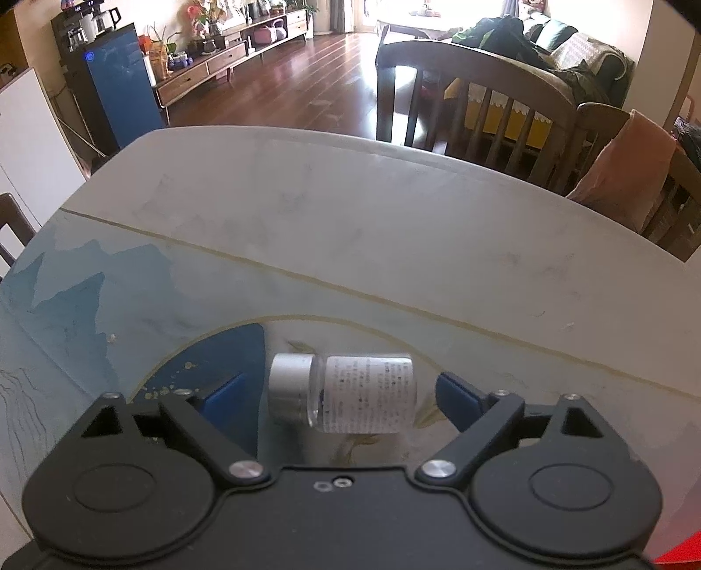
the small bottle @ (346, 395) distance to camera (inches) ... 6
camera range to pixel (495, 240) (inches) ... 10
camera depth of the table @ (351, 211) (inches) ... 10
